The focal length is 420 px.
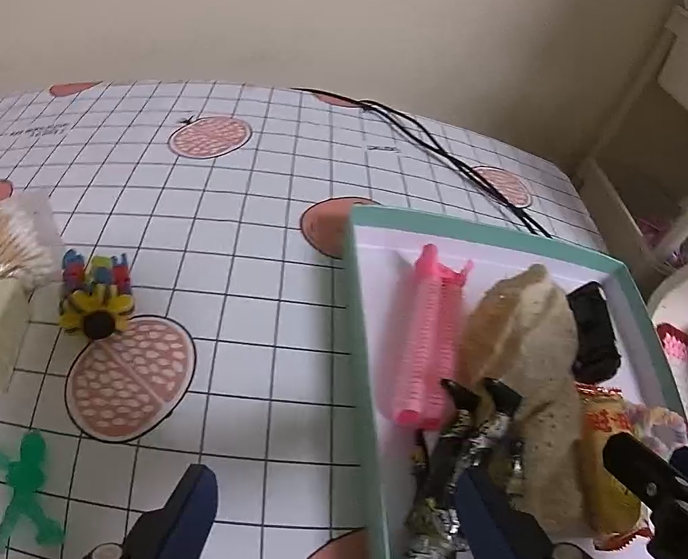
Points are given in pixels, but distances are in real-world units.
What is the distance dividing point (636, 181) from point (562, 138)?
145 mm

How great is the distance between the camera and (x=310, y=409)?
0.616 ft

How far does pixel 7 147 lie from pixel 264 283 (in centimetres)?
29.4

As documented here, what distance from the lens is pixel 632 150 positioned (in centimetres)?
47.1

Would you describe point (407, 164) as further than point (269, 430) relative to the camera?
Yes

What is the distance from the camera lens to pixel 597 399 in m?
0.200

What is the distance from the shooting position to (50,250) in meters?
0.202

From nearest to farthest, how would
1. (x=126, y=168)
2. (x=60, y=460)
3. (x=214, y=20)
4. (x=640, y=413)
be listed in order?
(x=60, y=460) → (x=640, y=413) → (x=126, y=168) → (x=214, y=20)

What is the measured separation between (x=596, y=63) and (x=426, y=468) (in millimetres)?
523

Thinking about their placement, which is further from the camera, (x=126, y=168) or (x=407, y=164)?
(x=407, y=164)

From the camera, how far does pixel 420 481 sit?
16.5 centimetres

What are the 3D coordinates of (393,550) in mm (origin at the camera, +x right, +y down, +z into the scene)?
(22, 113, 148)

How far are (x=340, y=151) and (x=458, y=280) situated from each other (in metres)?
0.167

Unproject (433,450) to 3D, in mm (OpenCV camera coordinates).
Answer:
(38, 69, 159)

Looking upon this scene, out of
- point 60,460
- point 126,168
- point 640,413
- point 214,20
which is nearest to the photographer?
point 60,460

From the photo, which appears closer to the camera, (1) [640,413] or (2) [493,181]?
(1) [640,413]

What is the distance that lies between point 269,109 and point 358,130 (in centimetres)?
8.4

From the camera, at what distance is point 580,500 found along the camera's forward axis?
0.527 ft

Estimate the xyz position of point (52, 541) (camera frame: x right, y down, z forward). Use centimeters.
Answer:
(-12.4, 10.2, 11.7)

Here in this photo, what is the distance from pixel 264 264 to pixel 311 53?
0.324m

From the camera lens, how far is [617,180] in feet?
1.677

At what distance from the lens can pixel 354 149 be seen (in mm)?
345

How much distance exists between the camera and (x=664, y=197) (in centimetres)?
51.7
